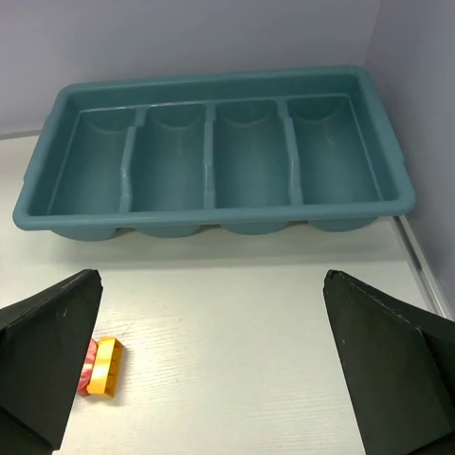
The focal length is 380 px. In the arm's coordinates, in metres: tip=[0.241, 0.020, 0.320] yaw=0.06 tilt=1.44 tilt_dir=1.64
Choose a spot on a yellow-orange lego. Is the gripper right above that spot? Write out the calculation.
Yellow-orange lego: pixel (109, 355)
Spot straight below the gripper: (235, 404)
Gap right in the image ≈ -0.142 m
Gap up in the image ≈ 0.048 m
Image right, in the arm's axes = (cos(yaw), sin(yaw)) = (cos(0.06), sin(0.06)) = (0.998, 0.060)
Image up, in the arm's axes = (-sin(yaw), cos(yaw)) = (-0.060, 0.998)
Move = gap right × image right + gap up × image up = -0.142 × (0.998, 0.060) + 0.048 × (-0.060, 0.998) = (-0.145, 0.039) m
Goal = tip + move = (0.241, 0.020) + (-0.145, 0.039) = (0.096, 0.059) m
Distance to move = √((-0.145)² + 0.039²) = 0.150 m
Lined up (within 0.02 m)? 0.150 ≥ 0.02, so no
